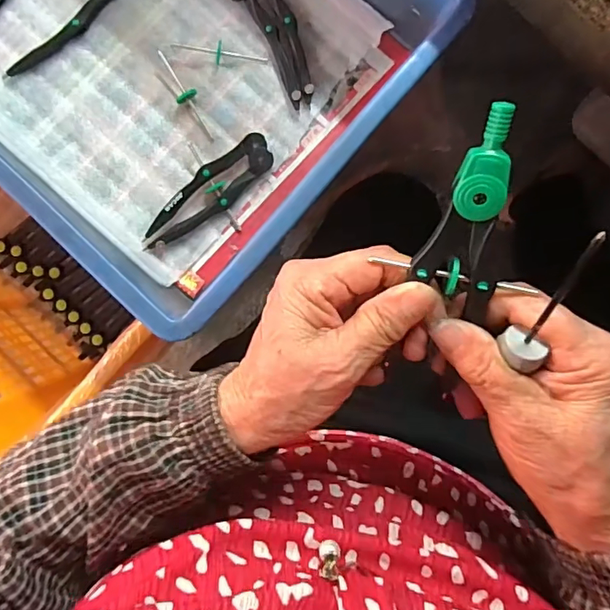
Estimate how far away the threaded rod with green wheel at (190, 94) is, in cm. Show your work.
Edges: (158, 50), (212, 141)
Real span ≈ 8.0 cm
Span in the image = sqrt((212 - 158)^2 + (141 - 50)^2) = 106 px
Focal length ≈ 490 px
Distance from the camera = focal length * real span / span in the image = 490 * 8.0 / 106 = 37.0 cm
